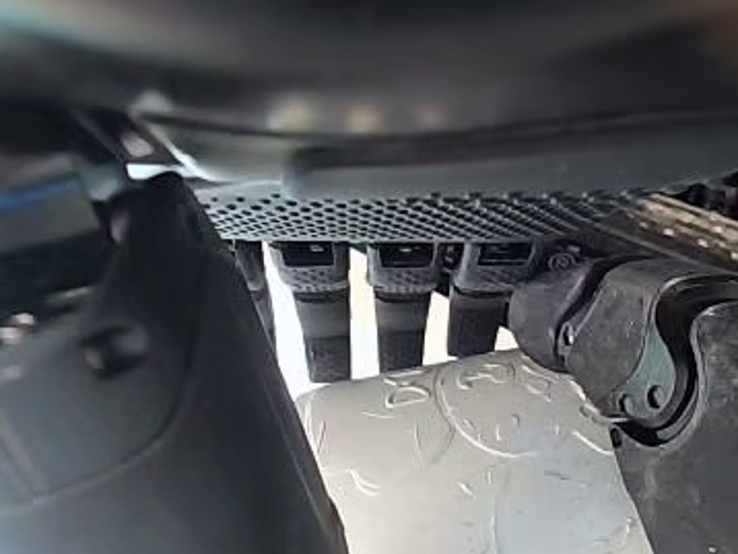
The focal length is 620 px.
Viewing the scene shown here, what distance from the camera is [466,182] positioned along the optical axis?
6.0 centimetres

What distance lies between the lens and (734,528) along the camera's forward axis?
0.086 metres

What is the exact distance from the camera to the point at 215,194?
0.253 ft

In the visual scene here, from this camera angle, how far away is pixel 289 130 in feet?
0.175

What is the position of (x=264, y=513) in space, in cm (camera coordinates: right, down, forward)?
(-1.1, 2.4, 6.1)

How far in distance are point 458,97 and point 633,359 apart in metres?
0.054

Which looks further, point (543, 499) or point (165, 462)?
point (543, 499)

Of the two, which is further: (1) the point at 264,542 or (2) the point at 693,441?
(2) the point at 693,441

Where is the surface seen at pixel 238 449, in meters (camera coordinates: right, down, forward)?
(-0.013, 0.017, 0.059)

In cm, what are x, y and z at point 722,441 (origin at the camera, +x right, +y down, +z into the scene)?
(5.0, 2.3, 8.7)

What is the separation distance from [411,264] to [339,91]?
76mm

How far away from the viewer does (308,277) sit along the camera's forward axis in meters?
0.137

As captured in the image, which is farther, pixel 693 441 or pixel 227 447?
pixel 693 441

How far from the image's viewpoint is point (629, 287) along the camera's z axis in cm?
8.9

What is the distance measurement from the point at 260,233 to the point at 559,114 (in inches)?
2.01

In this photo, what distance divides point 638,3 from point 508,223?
3.7cm

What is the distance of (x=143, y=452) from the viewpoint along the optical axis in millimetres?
52

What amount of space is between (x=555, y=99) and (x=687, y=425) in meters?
0.058

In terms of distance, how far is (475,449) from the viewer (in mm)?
111

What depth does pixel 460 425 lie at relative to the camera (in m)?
0.114
